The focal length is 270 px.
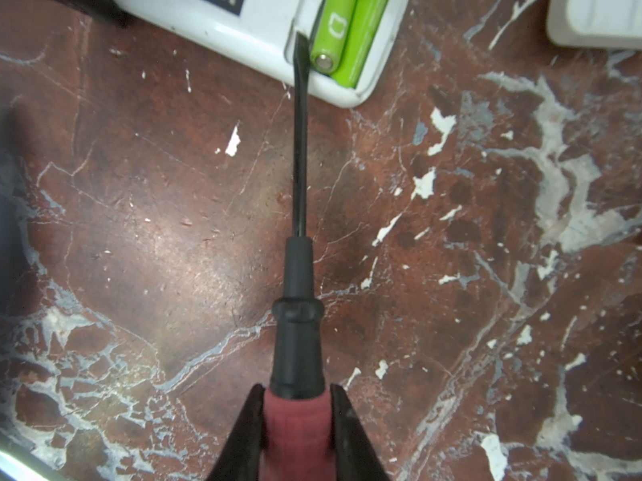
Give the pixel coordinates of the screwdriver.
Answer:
(299, 167)

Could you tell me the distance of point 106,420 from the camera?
4.90 inches

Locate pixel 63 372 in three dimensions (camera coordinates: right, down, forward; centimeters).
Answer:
(-12.5, 6.0, 11.9)

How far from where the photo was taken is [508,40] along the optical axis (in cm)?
11.6

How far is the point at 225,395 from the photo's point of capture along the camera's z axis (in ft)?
0.420

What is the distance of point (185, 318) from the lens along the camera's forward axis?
12.1cm

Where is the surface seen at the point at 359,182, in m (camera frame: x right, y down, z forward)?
(0.016, -0.023, 0.119)

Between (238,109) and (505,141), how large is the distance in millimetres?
112

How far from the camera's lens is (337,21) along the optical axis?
0.093m

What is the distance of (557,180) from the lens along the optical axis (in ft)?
0.416

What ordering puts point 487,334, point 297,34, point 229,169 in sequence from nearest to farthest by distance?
point 297,34
point 229,169
point 487,334

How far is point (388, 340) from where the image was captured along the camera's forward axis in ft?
0.430

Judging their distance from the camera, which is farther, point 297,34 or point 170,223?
point 170,223

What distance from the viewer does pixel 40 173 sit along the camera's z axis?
106mm

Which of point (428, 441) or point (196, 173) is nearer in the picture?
point (196, 173)

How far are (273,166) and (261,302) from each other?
0.057 meters

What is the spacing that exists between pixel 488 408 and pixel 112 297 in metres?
0.186

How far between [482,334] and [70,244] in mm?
193
